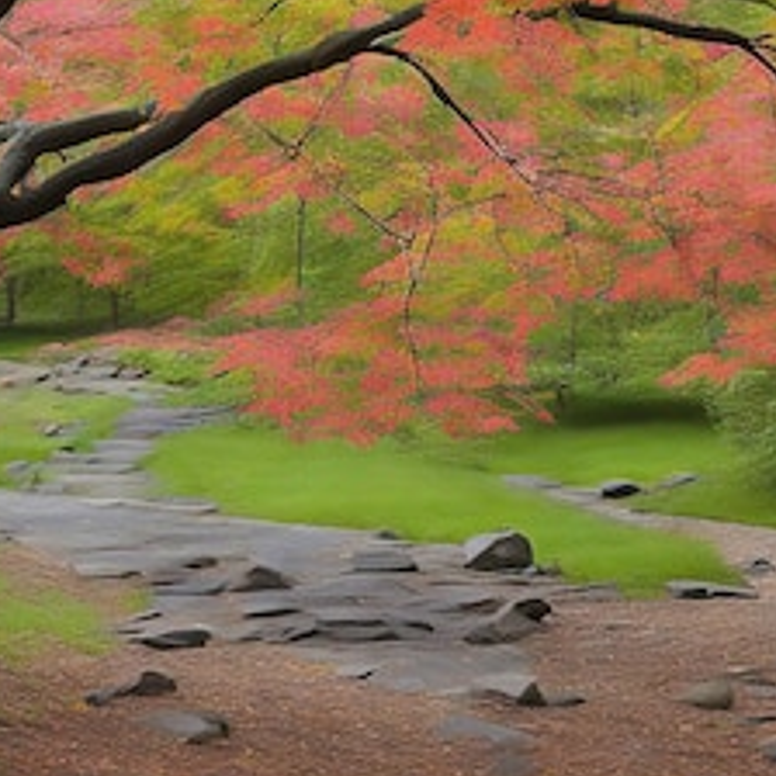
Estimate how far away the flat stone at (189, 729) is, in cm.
711.7
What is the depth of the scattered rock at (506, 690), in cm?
871.9
